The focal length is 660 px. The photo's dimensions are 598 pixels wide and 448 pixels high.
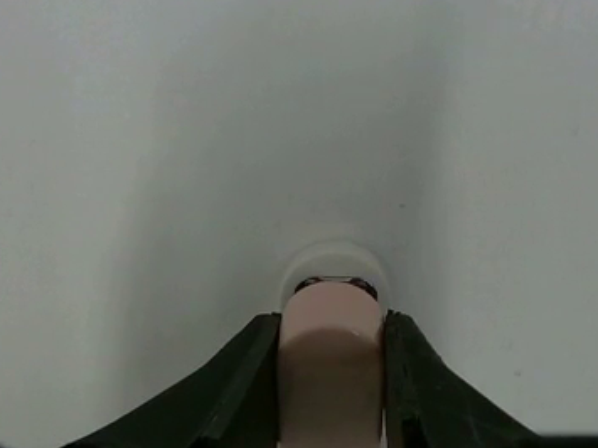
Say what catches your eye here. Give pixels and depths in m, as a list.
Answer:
- pale pink eraser (331,418): 0.131 m

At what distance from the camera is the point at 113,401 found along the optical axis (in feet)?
0.573

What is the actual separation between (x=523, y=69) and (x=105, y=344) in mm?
121

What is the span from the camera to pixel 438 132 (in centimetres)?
15.1

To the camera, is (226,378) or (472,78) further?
(472,78)

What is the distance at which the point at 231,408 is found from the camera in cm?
9.2

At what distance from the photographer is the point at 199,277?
16.3cm

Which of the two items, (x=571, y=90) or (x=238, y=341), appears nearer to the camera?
(x=238, y=341)

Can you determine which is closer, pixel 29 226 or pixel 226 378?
pixel 226 378

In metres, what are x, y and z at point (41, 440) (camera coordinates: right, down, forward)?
(-0.068, 0.058, 0.179)

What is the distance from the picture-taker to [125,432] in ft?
0.275

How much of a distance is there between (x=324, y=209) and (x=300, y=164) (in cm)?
1.2

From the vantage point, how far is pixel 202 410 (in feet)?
0.299

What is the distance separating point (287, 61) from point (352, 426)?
79 mm

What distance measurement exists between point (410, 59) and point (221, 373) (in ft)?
0.265

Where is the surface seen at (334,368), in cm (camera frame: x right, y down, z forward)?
(0.7, 2.8, 12.9)

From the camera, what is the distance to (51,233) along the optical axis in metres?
0.160

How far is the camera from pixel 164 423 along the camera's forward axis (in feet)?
0.283
